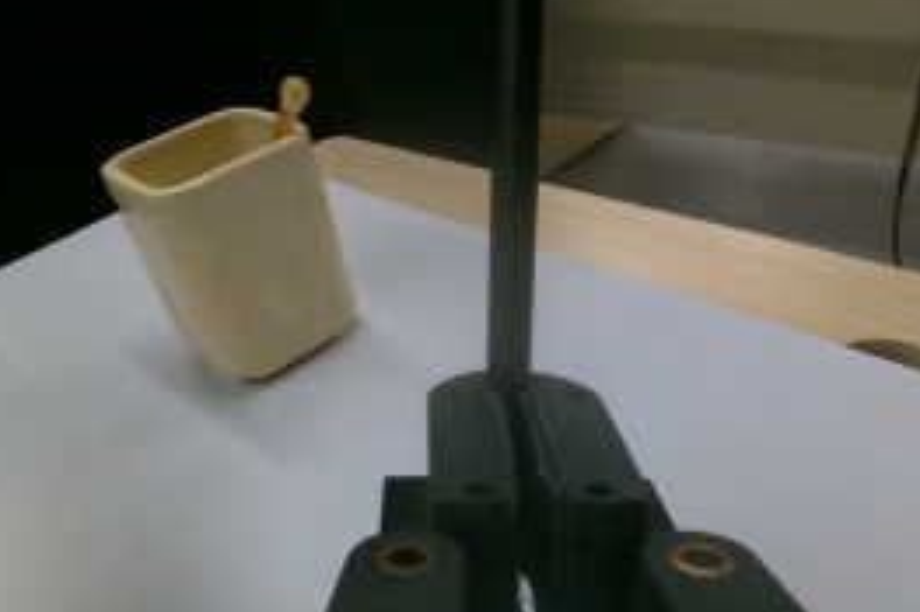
The actual length of the cream square cup at pixel (232, 243) is close to 130mm.
The cream square cup at pixel (232, 243) has a width of 91mm.
In this image, the depth of the thin wooden stick at pixel (292, 106) is roughly 333mm.
Measured point to point, the cream square cup at pixel (232, 243) and the thin wooden stick at pixel (292, 106) are 65mm apart.
